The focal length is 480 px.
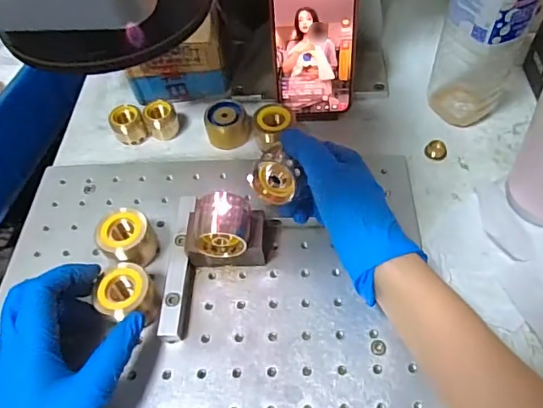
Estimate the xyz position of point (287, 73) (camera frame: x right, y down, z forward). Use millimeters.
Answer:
(15, -126, 452)

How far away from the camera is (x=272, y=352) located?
36.0cm

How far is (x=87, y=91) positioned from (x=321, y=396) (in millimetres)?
404

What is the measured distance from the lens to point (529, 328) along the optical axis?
353mm

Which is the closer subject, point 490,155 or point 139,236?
point 139,236

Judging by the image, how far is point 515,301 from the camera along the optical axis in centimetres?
36.3

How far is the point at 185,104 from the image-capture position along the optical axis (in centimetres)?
51.8

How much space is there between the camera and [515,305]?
362 millimetres

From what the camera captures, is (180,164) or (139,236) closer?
(139,236)

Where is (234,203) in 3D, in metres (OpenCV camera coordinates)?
(-0.027, -0.001, 0.363)

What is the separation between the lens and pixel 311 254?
399 mm

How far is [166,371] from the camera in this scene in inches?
14.17

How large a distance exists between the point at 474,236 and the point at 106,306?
0.295 metres

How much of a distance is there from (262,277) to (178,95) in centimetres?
23.0

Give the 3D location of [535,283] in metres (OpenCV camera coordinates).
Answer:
(0.206, 0.061, 0.366)

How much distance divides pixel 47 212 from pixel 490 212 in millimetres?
390

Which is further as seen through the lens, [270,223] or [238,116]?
[238,116]

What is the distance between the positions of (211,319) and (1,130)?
0.495 m

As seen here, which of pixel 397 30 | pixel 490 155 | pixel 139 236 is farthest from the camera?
pixel 397 30

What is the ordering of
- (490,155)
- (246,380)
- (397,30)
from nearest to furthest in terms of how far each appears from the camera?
(246,380) < (490,155) < (397,30)

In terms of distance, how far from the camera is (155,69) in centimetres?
48.6

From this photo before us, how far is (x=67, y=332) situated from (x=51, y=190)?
148 mm

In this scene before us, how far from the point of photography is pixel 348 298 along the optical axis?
1.231 ft
